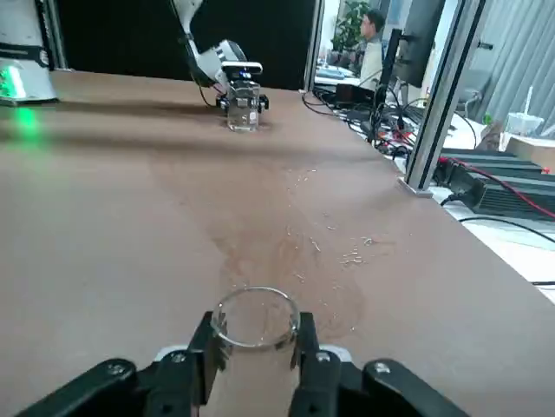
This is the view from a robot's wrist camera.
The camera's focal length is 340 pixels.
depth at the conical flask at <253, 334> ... 16 centimetres
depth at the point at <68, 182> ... 56 centimetres
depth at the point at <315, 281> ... 40 centimetres
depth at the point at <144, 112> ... 101 centimetres
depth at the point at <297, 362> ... 13 centimetres
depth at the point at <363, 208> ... 59 centimetres
